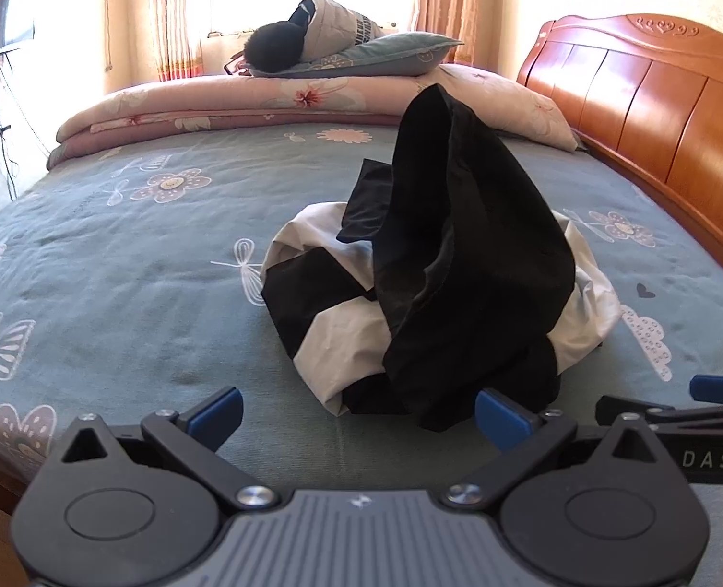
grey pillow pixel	(x=374, y=54)
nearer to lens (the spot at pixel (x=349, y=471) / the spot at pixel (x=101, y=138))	The spot at pixel (x=349, y=471).
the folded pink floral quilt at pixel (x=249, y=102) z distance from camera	94 centimetres.
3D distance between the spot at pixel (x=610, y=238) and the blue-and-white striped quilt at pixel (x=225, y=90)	Not found.
